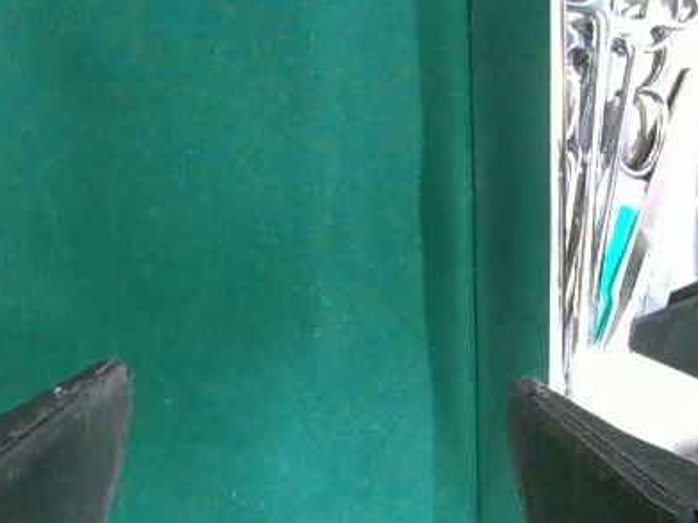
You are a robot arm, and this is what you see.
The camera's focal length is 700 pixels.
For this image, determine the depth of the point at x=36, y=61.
It's about 15.7 centimetres away.

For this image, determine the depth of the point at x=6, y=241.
It's about 16.0 centimetres away.

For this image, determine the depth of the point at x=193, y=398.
It's about 18.6 centimetres away.

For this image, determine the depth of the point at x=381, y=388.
It's about 21.2 centimetres away.

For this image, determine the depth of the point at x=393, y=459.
It's about 21.8 centimetres away.

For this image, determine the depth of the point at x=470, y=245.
It's about 21.8 centimetres away.

